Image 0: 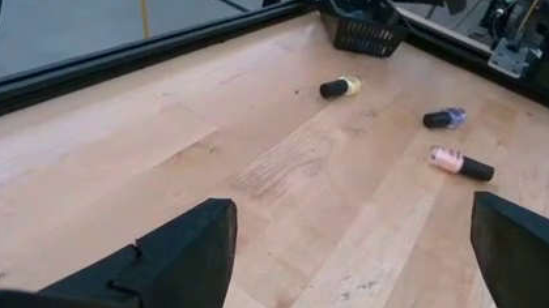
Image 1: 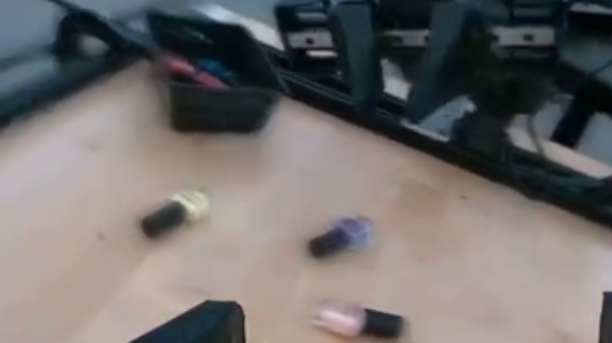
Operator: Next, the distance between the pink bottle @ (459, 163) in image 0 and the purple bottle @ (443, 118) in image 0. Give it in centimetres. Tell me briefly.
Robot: About 8.4 centimeters, straight-line.
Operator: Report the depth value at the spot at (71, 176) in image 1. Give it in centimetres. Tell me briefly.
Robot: 44.3 centimeters or so.
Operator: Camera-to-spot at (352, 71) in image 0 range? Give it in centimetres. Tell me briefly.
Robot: 53.3 centimeters, roughly.
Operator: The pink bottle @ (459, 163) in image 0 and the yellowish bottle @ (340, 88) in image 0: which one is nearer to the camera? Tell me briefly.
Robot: Going with the pink bottle.
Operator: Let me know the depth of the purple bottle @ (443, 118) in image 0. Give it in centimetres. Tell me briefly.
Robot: 45.7 centimeters from the camera.
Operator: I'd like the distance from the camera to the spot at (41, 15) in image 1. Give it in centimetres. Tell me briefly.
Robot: Estimated at 262.8 centimeters.
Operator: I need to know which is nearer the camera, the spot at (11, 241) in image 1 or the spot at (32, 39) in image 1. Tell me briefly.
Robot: Pretty sure it's the spot at (11, 241) in image 1.
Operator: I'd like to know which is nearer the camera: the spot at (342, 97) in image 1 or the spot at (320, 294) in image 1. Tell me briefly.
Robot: The spot at (320, 294) in image 1, it seems.
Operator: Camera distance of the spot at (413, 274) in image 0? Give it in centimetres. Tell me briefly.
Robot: 29.2 centimeters or so.
